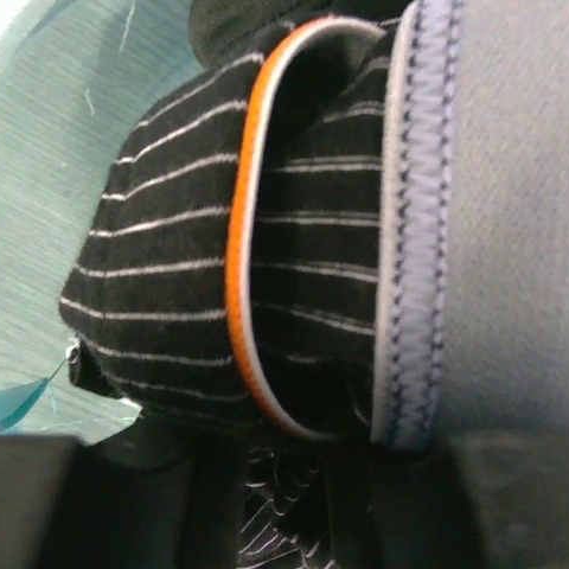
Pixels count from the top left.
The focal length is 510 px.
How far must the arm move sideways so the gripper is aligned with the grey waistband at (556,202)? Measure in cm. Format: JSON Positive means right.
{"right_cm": 3.0}
